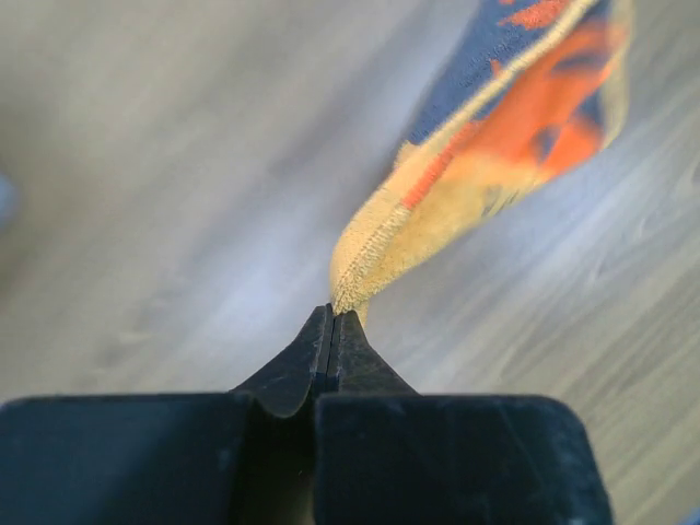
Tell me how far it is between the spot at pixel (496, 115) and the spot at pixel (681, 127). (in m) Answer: 0.133
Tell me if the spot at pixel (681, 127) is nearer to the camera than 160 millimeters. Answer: No.
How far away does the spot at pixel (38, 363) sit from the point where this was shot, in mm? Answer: 311
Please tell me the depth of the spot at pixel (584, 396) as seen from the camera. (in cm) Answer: 31.0
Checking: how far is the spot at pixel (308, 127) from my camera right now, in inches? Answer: 11.6
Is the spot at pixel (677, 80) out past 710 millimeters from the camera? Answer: No.
